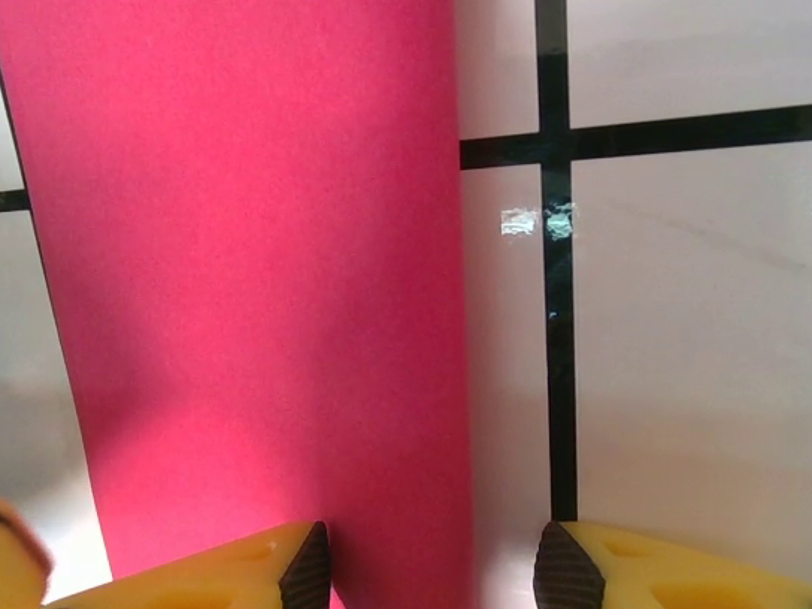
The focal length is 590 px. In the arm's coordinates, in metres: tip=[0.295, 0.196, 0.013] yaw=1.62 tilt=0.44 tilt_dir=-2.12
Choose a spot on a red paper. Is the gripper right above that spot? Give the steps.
Red paper: pixel (238, 135)
Spot straight below the gripper: (446, 540)
Error right in the picture: about -0.033 m
Error up in the picture: about 0.065 m
Picture right, in the arm's axes = (cos(yaw), sin(yaw)) = (cos(1.62), sin(1.62)) = (-0.049, 0.999)
Picture up, in the arm's axes = (-sin(yaw), cos(yaw)) = (-0.999, -0.049)
Move = error right * picture right + error up * picture up = -0.033 * (-0.049, 0.999) + 0.065 * (-0.999, -0.049) = (-0.063, -0.036) m
Goal = tip + move = (0.295, 0.196) + (-0.063, -0.036) = (0.232, 0.160) m
Length of the move = sqrt((-0.063)^2 + (-0.036)^2) = 0.073 m
Lined up (within 0.02 m)? 0.073 >= 0.02, so no
